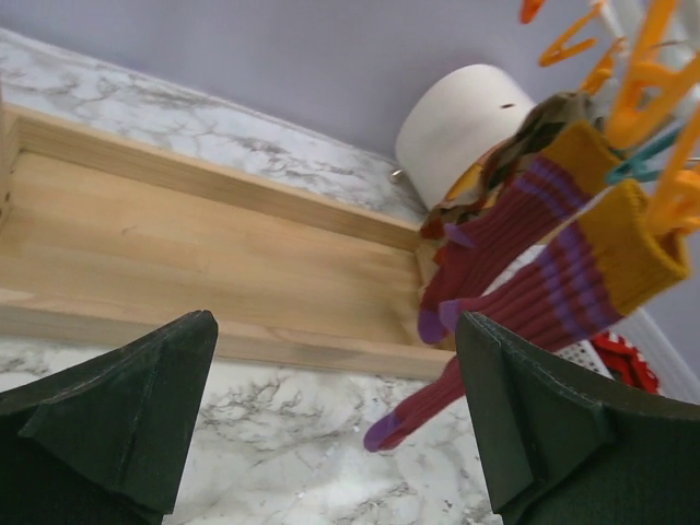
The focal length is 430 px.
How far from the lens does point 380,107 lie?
0.783m

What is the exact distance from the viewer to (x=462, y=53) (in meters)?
0.719

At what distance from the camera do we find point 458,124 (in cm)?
66.0

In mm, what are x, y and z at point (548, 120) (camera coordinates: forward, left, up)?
(442, -203, 153)

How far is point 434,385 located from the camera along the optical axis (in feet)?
1.208

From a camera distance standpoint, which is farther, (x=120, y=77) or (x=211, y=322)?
(x=120, y=77)

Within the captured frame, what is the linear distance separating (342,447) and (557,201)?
0.330m

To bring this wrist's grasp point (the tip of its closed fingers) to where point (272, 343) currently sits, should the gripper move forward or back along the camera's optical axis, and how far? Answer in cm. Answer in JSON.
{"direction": "forward", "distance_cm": 28.7}

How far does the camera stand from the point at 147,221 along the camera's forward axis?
0.494 metres

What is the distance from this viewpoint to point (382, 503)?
1.437 ft

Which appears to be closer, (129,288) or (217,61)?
(129,288)

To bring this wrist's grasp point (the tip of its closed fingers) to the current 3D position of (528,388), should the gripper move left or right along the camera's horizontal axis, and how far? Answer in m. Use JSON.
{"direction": "right", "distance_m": 0.044}

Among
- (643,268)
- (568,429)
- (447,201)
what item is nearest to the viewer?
(568,429)

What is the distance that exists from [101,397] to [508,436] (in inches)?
3.49

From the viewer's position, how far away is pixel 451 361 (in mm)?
372

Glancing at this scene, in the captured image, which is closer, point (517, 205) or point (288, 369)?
point (517, 205)

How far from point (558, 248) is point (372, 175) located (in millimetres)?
555

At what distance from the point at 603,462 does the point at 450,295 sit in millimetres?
475

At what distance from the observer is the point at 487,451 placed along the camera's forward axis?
116mm

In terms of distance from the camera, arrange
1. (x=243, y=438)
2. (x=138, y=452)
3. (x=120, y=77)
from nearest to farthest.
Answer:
(x=138, y=452) → (x=243, y=438) → (x=120, y=77)

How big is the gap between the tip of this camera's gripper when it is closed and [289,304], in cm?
38.4

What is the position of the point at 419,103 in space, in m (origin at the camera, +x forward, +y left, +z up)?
(0.710, -0.109, 0.273)

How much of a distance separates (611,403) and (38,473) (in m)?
0.093

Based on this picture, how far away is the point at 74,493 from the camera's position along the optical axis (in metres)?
0.075

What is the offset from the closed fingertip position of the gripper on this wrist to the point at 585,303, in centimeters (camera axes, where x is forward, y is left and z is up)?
(10.6, -14.6, -0.3)

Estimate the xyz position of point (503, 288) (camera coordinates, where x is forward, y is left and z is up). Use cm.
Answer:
(32.3, -11.3, -1.5)

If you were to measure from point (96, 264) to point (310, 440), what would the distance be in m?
0.284
